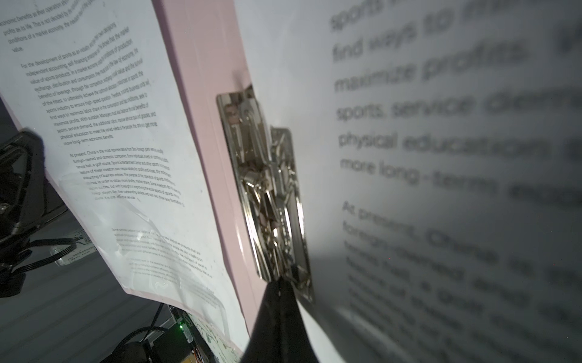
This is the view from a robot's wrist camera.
Q1. Give the horizontal offset in the image from the fingertips to the silver metal clip at (268, 188). Give it in millimeters.
A1. 4 mm left

Q2. In camera terms, does the TCP go up or down to point at the silver metal clip at (268, 188)?
[A] up
[B] down
A2. [A] up

Q3. How far ahead of the fingertips is the silver metal clip at (268, 188), measured along the gripper's pointing direction in millimeters?
A3. 8 mm

